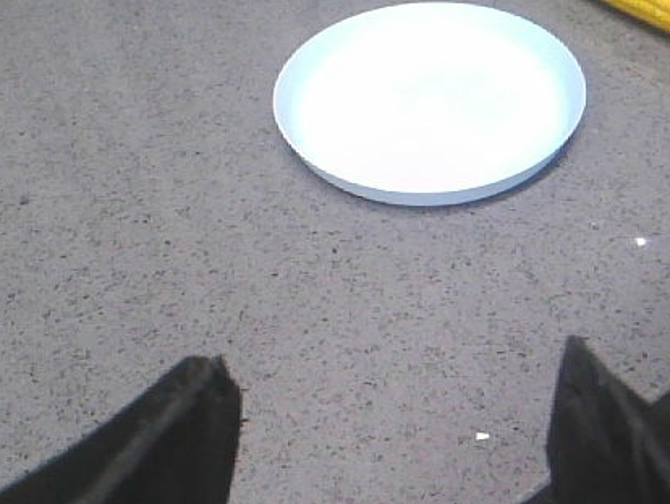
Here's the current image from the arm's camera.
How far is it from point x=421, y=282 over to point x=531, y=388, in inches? My estimate is 3.0 in.
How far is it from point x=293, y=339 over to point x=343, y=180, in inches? My estimate is 3.7 in.
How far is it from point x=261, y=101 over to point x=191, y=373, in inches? My estimate is 16.2 in.
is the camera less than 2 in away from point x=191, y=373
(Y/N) N.
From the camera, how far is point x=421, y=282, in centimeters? About 38.8 cm from the camera.
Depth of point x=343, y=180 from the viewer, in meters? It's roughly 0.419 m from the lens.
